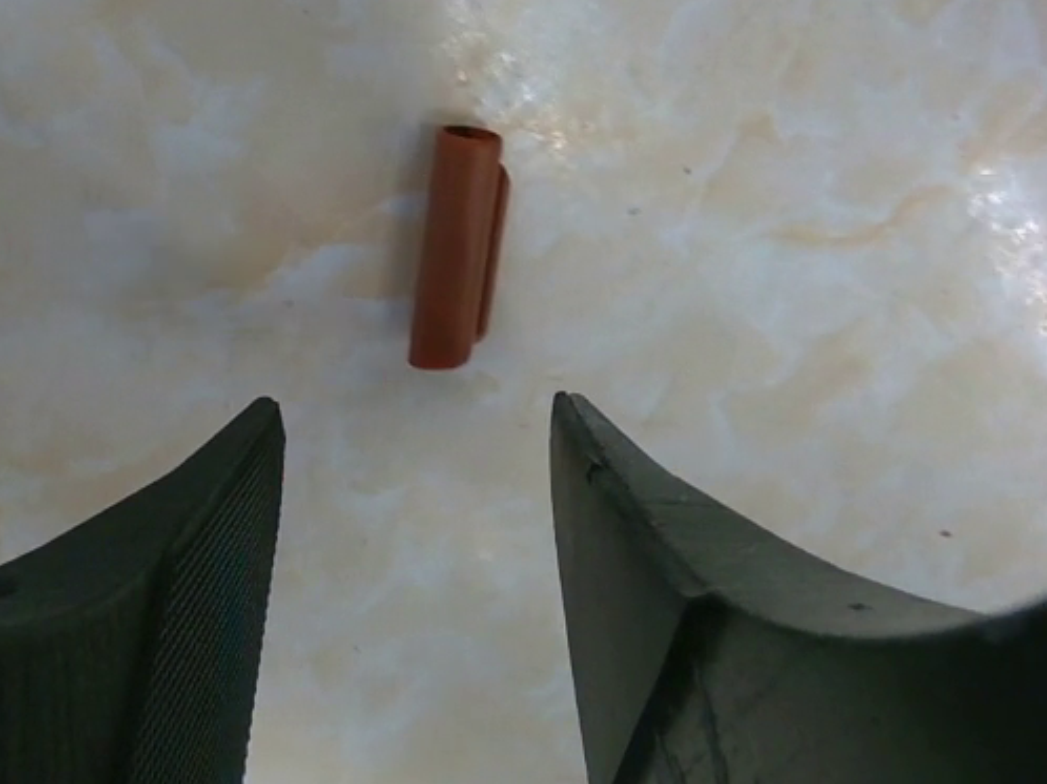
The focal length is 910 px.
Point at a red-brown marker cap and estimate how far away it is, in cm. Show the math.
Position in the image: (467, 183)
Opposite edges: (444, 369), (477, 130)
Apparent size = √((477 − 444)² + (369 − 130)²) = 241 px
True size ≈ 4.3 cm
Distance from the camera = focal length × true size ÷ apparent size = 910 × 4.3 ÷ 241 = 16.2 cm
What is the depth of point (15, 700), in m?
0.050
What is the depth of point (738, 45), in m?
0.156
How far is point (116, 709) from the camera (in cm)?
6.2
